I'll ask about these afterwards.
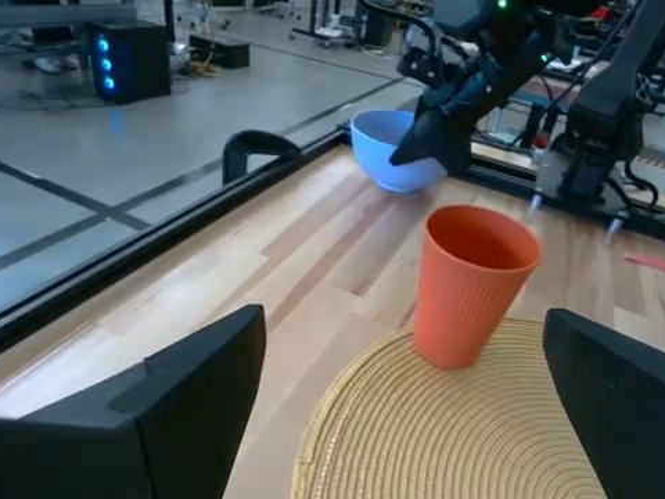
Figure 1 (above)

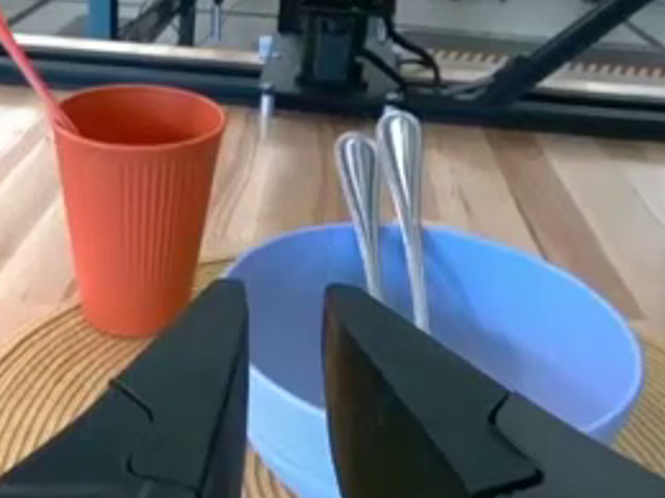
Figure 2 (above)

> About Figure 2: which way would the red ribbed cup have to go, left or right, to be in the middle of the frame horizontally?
Right
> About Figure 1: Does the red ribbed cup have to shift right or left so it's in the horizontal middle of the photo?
Left
